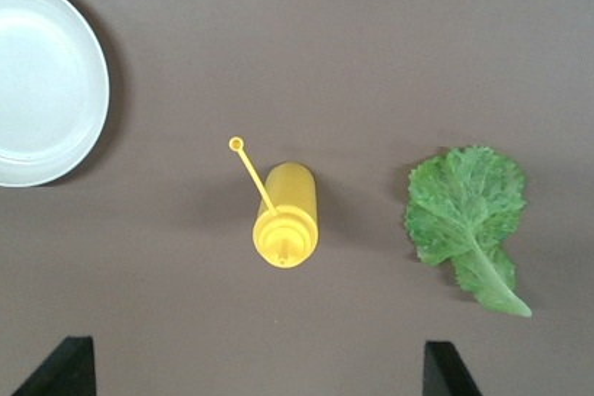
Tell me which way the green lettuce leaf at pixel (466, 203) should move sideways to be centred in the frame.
Left

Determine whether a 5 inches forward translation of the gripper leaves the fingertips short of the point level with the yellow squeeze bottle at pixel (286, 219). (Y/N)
Y

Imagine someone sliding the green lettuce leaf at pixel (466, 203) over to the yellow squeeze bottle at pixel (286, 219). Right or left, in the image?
Left

